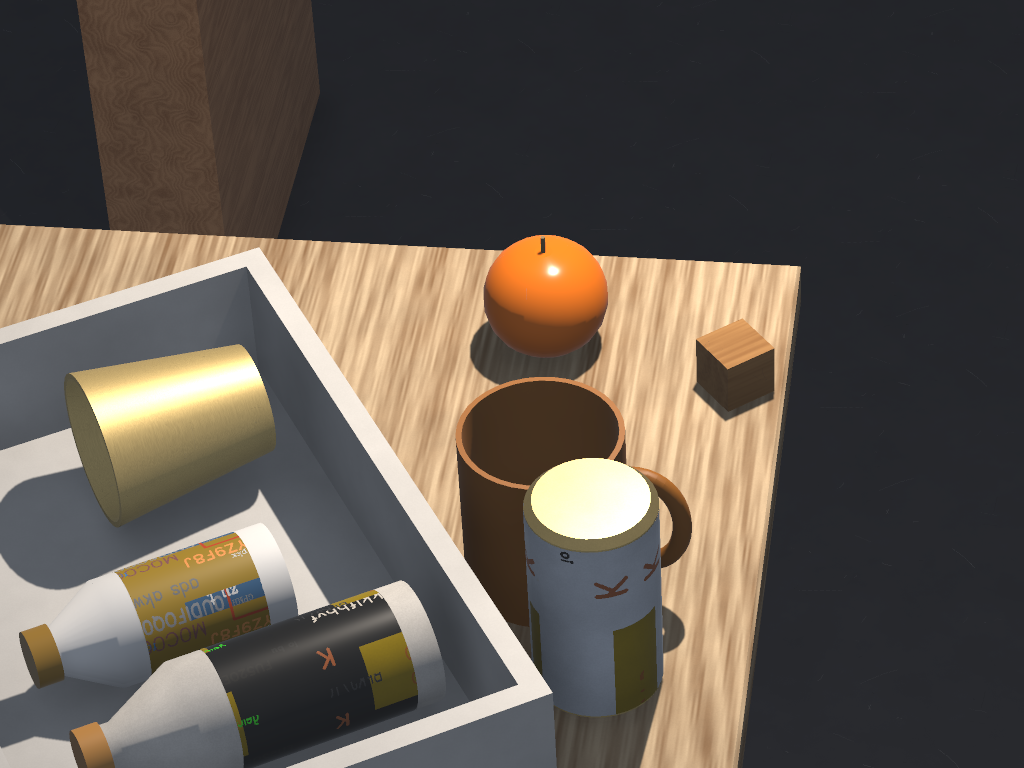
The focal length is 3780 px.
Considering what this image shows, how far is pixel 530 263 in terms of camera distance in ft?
6.76

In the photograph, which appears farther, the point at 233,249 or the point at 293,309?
the point at 233,249

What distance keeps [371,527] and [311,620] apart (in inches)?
4.97

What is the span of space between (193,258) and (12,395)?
184 millimetres

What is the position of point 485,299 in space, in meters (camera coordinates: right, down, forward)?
(-0.015, -0.046, 2.078)

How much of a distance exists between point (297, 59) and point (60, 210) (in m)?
0.27

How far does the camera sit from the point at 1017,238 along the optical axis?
11.569 ft

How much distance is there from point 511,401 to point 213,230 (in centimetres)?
142.5

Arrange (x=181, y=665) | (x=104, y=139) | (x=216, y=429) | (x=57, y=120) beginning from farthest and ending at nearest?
(x=57, y=120), (x=104, y=139), (x=216, y=429), (x=181, y=665)

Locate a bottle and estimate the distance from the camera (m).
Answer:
(163, 611), 1.881 m

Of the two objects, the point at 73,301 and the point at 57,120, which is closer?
the point at 73,301

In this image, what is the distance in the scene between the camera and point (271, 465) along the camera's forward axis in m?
2.03

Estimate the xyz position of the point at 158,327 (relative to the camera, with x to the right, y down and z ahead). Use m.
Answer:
(-0.191, -0.031, 2.049)

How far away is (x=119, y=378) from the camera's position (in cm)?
196.8

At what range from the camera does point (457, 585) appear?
1854mm

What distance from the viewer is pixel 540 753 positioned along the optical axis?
1.82 metres

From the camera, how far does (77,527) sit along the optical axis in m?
2.00

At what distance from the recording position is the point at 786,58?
3.76 meters
